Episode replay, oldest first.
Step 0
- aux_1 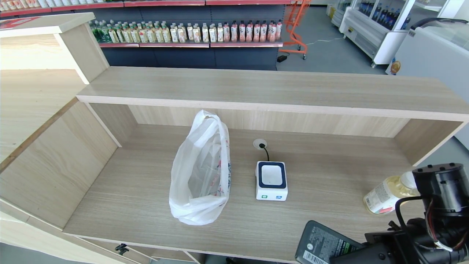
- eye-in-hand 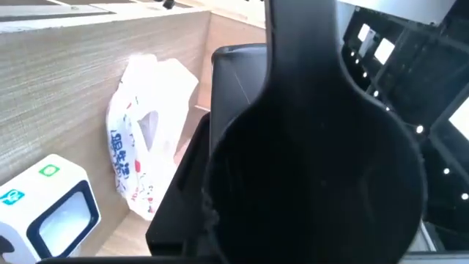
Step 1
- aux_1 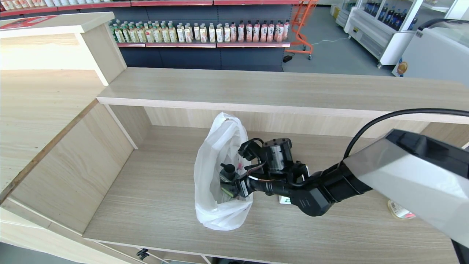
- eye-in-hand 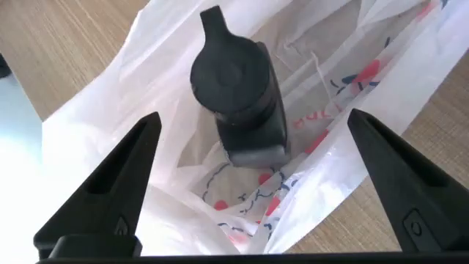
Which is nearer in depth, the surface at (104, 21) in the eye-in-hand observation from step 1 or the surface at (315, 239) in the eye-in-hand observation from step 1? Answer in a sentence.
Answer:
Between the surface at (315, 239) in the eye-in-hand observation from step 1 and the surface at (104, 21) in the eye-in-hand observation from step 1, the nearer to the camera turns out to be the surface at (315, 239) in the eye-in-hand observation from step 1.
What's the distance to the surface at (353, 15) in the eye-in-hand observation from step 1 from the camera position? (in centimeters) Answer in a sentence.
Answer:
Along the camera's viewing axis, the surface at (353, 15) in the eye-in-hand observation from step 1 is 20 centimetres out.
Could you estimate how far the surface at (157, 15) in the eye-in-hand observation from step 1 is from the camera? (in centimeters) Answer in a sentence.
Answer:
As far as I can tell, the surface at (157, 15) in the eye-in-hand observation from step 1 is 19 centimetres from the camera.
